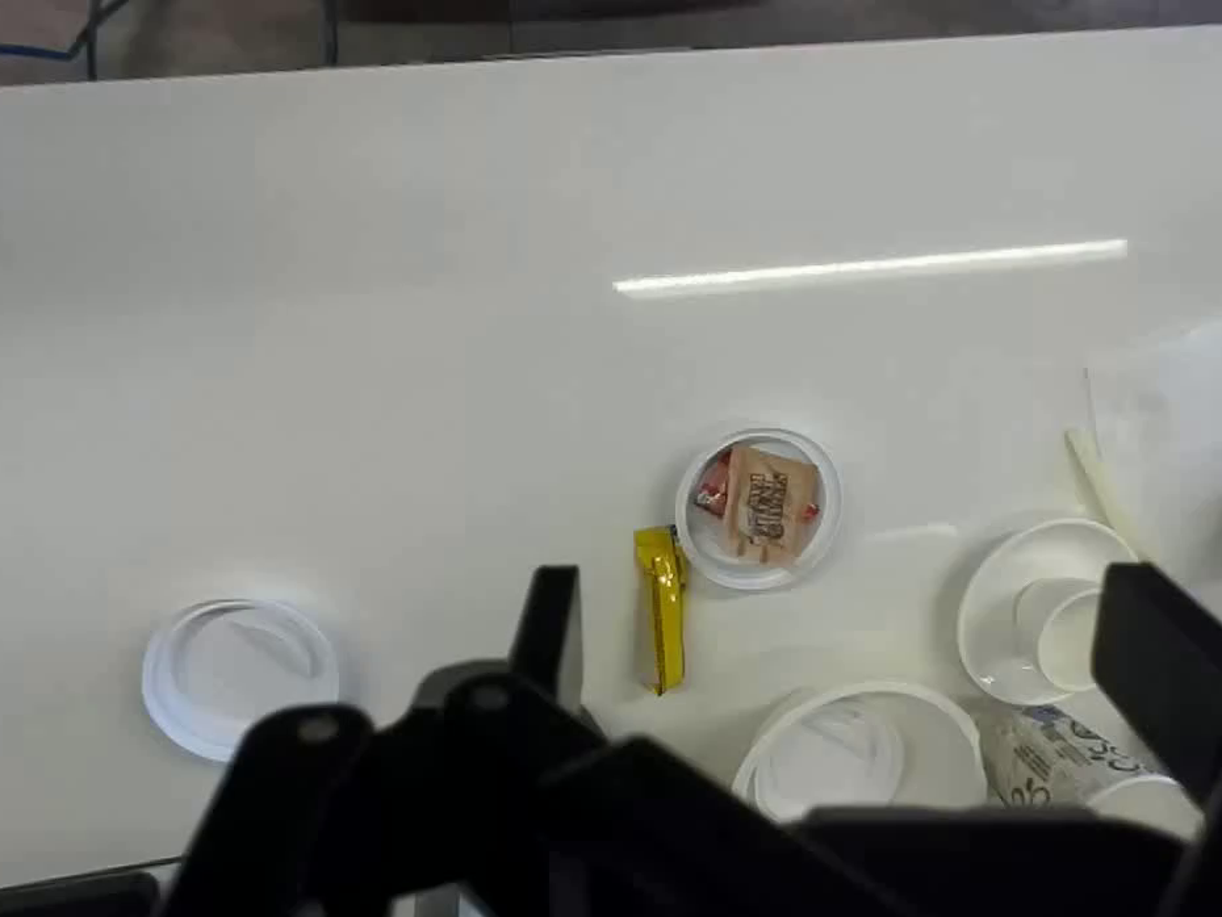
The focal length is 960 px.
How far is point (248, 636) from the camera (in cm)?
50.0
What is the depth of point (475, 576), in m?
0.515
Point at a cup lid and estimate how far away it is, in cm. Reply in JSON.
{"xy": [707, 545], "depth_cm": 53.3}
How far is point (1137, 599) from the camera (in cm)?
14.6
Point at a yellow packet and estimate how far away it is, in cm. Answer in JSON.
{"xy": [665, 615], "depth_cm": 52.3}
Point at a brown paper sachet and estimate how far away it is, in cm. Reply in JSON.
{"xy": [771, 506], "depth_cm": 50.9}
